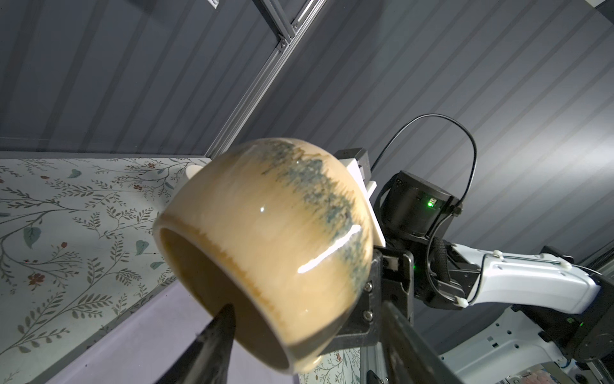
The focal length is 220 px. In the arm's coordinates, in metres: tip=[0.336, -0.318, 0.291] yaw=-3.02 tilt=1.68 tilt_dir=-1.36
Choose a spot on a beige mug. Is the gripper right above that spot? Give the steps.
Beige mug: pixel (263, 235)
Where the gripper would land: (305, 316)
Error right in the image ≈ -0.037 m
Error up in the image ≈ -0.010 m (as if seen from straight overhead; perspective puts the point's pixel above the landing spot)
Image right, in the arm's axes = (cos(yaw), sin(yaw)) = (cos(-3.02), sin(-3.02)) = (-0.993, -0.121)
Image up, in the arm's axes = (-sin(yaw), cos(yaw)) = (0.121, -0.993)
Move = error right × image right + error up × image up = -0.037 × (-0.993, -0.121) + (-0.010) × (0.121, -0.993) = (0.036, 0.014) m
New position = tip + move = (0.336, -0.318) + (0.036, 0.014) = (0.372, -0.304) m
Length of the move = √(0.036² + 0.014²) = 0.039 m
Lined up (within 0.02 m)? 0.039 ≥ 0.02, so no
